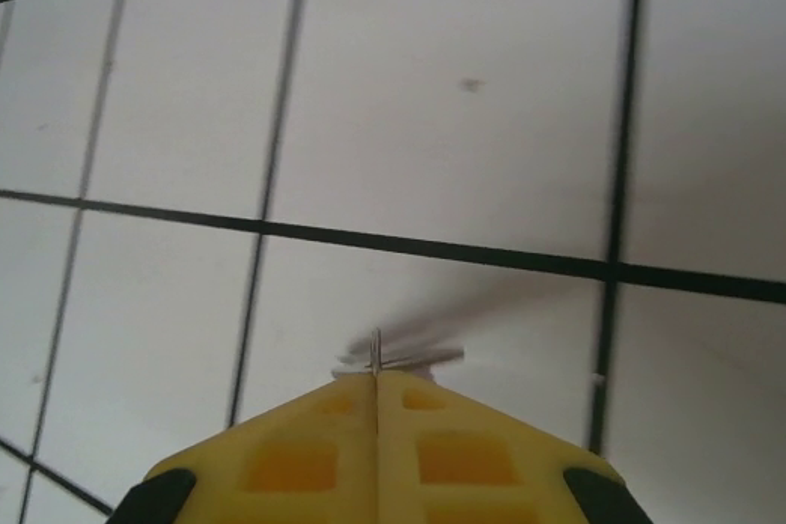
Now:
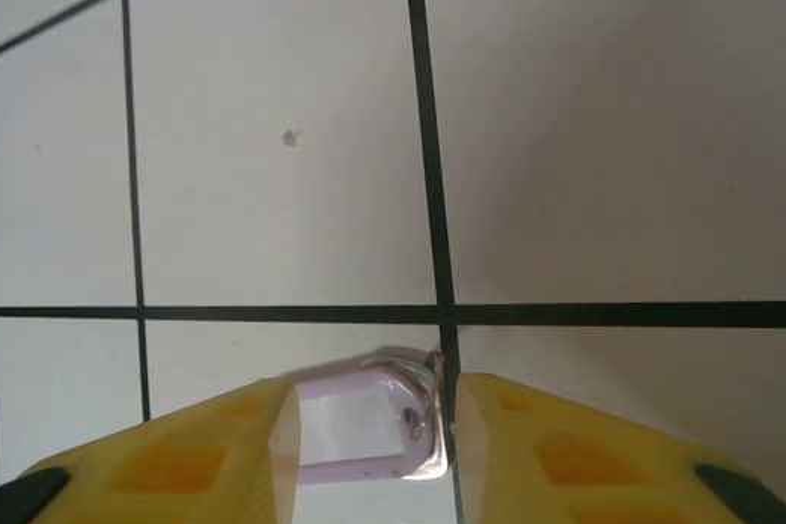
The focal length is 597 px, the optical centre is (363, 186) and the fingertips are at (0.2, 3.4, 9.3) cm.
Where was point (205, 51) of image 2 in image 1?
out of view
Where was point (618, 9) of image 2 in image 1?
out of view
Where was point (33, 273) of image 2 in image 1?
[144, 174]
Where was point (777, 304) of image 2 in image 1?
out of view
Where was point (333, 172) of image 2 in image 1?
[514, 124]
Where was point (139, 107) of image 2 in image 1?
[303, 33]
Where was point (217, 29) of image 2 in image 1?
out of view
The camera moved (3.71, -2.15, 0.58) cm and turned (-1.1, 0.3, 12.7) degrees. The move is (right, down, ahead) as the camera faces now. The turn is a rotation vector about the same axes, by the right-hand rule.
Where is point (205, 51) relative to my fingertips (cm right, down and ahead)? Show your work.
Same point in image 1: out of view, so can't triangulate
Estimated depth ≈ 16.0 cm
Right of the camera = (x - centre x) · depth / focal length = (205 - 363) · 16.0 / 597 = -4.2 cm
Down from the camera = (y - centre y) · depth / focal length = (51 - 186) · 16.0 / 597 = -3.6 cm
Offset = (right, down, depth) - fingertips = (-4.2, -3.6, 16.0) - (0.2, 3.4, 9.3) = (-4.4, -7.0, 6.7) cm
Would closing now pinch that exact spot? no
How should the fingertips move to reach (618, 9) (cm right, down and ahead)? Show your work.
Same point in image 1: out of view, so can't triangulate
Estimated depth ≈ 10.0 cm
Right of the camera = (x - centre x) · depth / focal length = (618 - 363) · 10.0 / 597 = 4.3 cm
Down from the camera = (y - centre y) · depth / focal length = (9 - 186) · 10.0 / 597 = -3.0 cm
Offset = (right, down, depth) - fingertips = (4.3, -3.0, 10.0) - (0.2, 3.4, 9.3) = (4.1, -6.4, 0.7) cm
Would closing now pinch that exact spot? no
